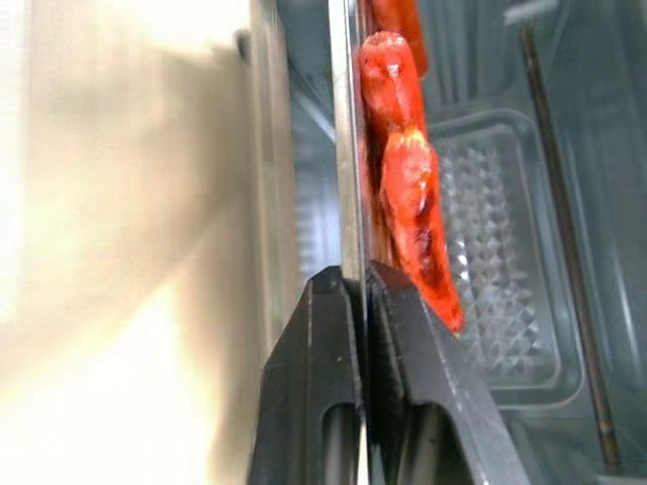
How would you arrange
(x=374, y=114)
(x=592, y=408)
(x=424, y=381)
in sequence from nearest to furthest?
(x=424, y=381) < (x=374, y=114) < (x=592, y=408)

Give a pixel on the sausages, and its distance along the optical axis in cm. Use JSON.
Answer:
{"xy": [405, 171], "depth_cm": 10.6}

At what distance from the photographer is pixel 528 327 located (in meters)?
0.219

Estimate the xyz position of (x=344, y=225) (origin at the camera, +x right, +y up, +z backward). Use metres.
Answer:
(0.006, 0.004, -0.088)

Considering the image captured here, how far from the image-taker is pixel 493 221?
232mm

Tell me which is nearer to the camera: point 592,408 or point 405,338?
point 405,338

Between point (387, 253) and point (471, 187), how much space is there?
0.489 feet

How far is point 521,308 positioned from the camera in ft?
0.727

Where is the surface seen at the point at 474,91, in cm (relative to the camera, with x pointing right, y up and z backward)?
(9.2, 8.9, -23.3)

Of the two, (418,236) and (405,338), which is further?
(418,236)

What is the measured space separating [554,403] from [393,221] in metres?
0.170

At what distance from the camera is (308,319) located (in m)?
0.069

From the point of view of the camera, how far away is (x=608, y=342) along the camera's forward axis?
0.193 m

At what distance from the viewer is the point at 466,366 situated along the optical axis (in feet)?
0.205

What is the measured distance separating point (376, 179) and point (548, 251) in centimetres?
15.6

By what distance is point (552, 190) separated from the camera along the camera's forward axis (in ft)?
0.719

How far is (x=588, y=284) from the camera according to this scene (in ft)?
0.664

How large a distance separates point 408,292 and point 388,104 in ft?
0.187
